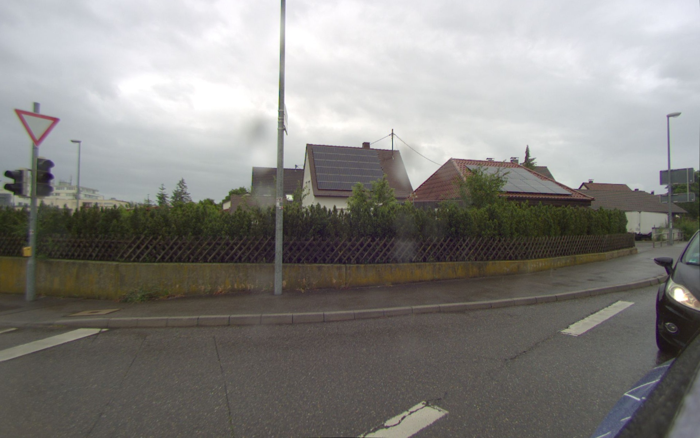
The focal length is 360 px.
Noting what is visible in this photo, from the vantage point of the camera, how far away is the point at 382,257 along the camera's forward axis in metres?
8.33

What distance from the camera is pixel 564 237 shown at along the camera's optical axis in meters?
11.4

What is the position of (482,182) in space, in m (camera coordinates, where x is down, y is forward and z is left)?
(-1.20, 13.79, -5.23)

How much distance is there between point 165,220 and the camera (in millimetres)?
8232

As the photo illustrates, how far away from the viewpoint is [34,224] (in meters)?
8.59

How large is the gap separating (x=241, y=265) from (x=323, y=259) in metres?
1.78

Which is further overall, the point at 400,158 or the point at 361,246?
the point at 400,158

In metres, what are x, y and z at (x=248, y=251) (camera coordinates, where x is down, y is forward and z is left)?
(0.77, 7.95, 2.13)

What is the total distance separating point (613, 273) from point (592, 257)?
2653 mm

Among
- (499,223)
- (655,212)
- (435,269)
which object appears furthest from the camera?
(655,212)

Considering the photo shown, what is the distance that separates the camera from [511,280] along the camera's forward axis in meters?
8.39

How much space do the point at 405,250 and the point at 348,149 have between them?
88.0 feet

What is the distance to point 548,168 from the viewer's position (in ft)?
174

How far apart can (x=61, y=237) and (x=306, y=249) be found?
6099 millimetres

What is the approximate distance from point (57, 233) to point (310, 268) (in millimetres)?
6332

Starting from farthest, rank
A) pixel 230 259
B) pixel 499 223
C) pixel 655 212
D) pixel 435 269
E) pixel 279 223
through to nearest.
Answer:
1. pixel 655 212
2. pixel 499 223
3. pixel 435 269
4. pixel 230 259
5. pixel 279 223

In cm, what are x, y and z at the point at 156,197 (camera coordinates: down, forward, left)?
(-177, 3877, 2023)

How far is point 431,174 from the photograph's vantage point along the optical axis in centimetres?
2357

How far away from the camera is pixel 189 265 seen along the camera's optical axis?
7.87 m

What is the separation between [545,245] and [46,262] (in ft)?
41.7

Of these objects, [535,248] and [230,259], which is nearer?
[230,259]

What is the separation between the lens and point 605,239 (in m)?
12.3

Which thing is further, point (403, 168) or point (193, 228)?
point (403, 168)
